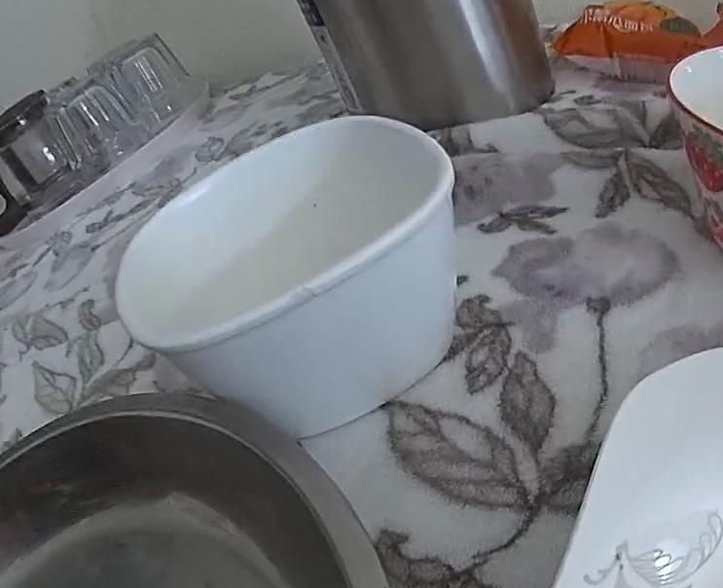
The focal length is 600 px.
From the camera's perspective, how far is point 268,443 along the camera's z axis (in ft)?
0.479

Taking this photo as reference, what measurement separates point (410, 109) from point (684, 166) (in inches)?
5.77

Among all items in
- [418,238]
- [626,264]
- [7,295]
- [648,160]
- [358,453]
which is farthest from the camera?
[7,295]

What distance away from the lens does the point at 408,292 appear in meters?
0.163

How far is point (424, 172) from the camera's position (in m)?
0.184

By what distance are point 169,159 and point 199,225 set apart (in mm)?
295

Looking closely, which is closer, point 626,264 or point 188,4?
point 626,264

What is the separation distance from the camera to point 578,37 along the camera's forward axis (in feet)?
1.014

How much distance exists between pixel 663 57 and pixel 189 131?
0.395m

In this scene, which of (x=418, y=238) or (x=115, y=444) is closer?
(x=418, y=238)

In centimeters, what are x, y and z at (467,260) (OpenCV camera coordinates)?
(4.1, -1.4, 23.1)

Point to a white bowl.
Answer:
[303, 273]

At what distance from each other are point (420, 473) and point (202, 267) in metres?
0.118

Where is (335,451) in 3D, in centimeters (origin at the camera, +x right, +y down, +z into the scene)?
(-0.8, 4.9, 18.1)

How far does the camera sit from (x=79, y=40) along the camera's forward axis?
2.106ft

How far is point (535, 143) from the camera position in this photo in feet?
0.891

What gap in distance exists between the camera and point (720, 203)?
16.6 cm

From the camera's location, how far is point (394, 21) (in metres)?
0.288
